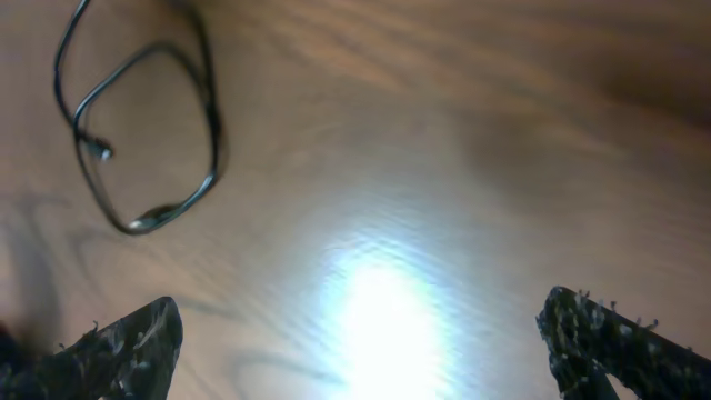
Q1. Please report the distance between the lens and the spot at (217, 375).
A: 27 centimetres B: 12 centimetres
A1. A

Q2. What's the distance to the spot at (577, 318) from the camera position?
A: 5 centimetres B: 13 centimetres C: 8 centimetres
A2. C

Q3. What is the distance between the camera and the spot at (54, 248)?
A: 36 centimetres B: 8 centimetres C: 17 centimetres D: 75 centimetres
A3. A

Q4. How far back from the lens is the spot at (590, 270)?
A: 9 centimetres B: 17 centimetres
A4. B

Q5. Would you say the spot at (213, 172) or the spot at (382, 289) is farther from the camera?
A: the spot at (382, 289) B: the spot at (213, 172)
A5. B

